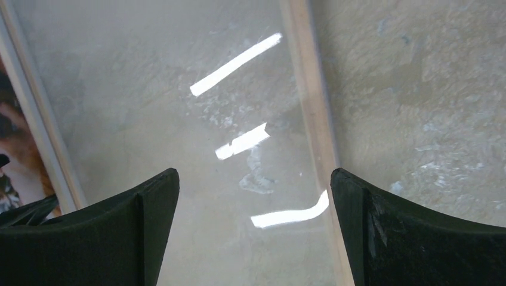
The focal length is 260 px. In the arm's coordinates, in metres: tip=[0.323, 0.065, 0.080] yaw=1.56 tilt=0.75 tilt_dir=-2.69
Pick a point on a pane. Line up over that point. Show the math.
Pane: pixel (123, 53)
Spot straight below the gripper: (289, 146)
Gap right in the image ≈ -0.165 m
Gap up in the image ≈ 0.080 m
Image right, in the arm's axes = (cos(yaw), sin(yaw)) = (cos(1.56), sin(1.56)) = (0.011, 1.000)
Image up, in the arm's axes = (-sin(yaw), cos(yaw)) = (-1.000, 0.011)
Move = gap right * image right + gap up * image up = -0.165 * (0.011, 1.000) + 0.080 * (-1.000, 0.011) = (-0.082, -0.164) m
Target = tip + move = (0.323, 0.065) + (-0.082, -0.164) = (0.241, -0.099) m
Length of the move = sqrt((-0.082)^2 + (-0.164)^2) = 0.183 m
Lined up before the move (within 0.02 m)? 0.183 >= 0.02, so no
